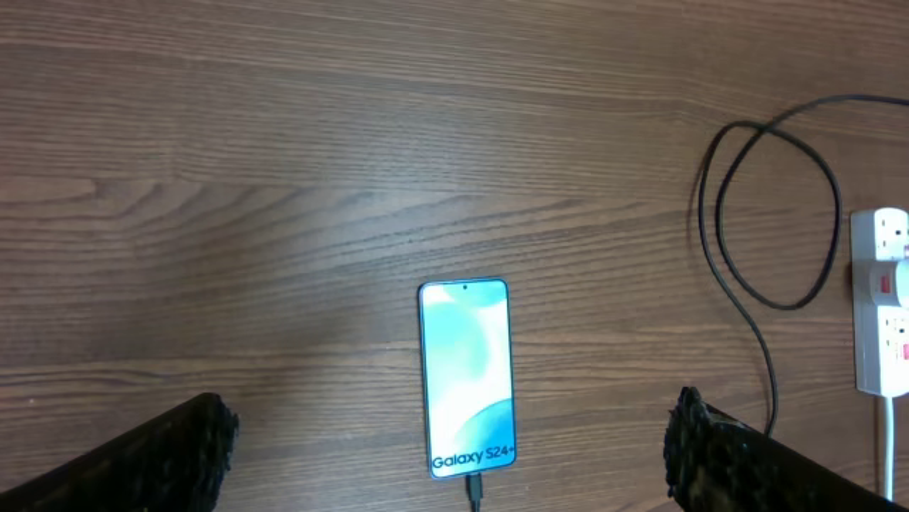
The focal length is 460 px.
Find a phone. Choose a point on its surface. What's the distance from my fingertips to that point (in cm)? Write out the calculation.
Where the fingertips would meet: at (450, 420), depth: about 9.5 cm
Phone: at (465, 329), depth: about 37.5 cm
Forward = object depth - fingertip depth = 37.5 - 9.5 = 28.0 cm
Right of the fingertips: about 0.9 cm
Down from the fingertips: about 2.5 cm
Straight-line distance = sqrt(forward^2 + right^2 + down^2) = sqrt(28.0^2 + 0.9^2 + 2.5^2) = 28.1 cm
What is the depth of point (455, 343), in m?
0.373
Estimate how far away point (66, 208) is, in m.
0.304
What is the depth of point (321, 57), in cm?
35.4
